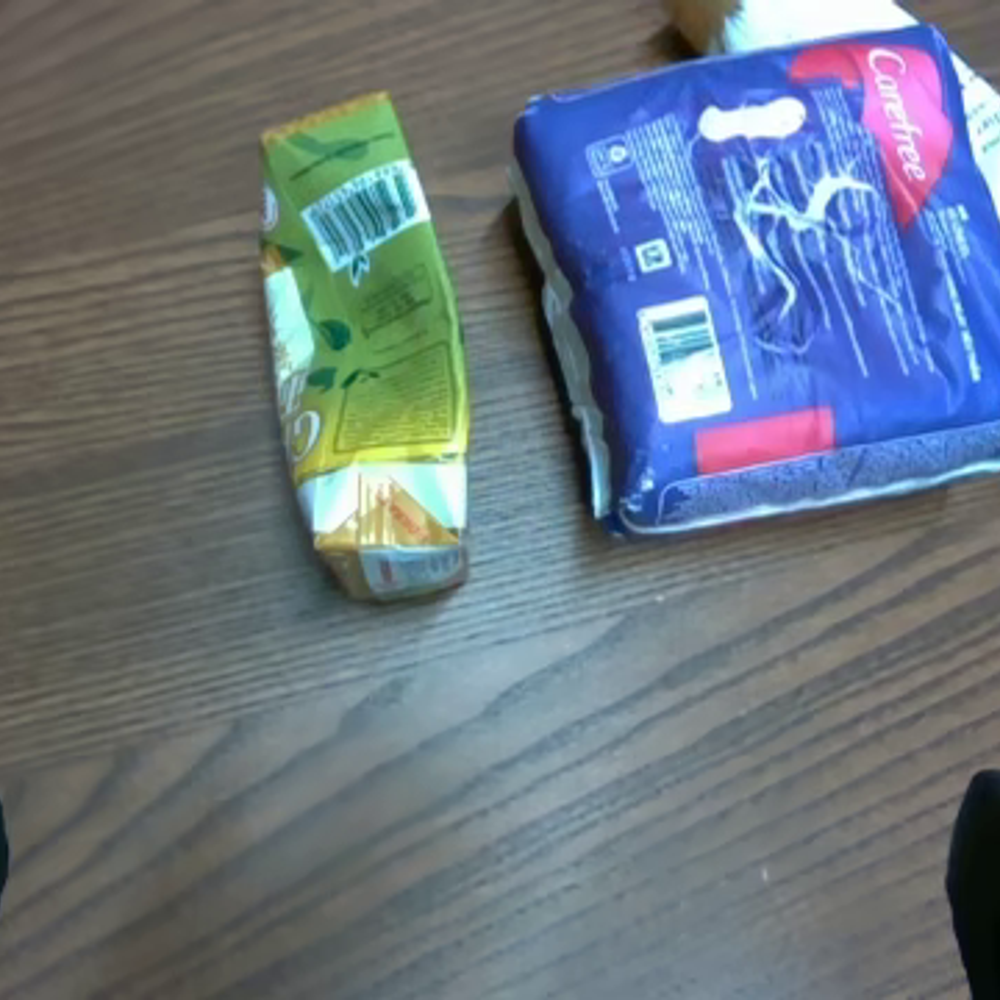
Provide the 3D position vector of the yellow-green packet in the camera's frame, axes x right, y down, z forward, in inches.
-1.1, -2.2, 10.0
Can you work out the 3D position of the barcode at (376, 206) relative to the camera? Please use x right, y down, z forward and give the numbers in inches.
-0.9, -3.1, 9.6
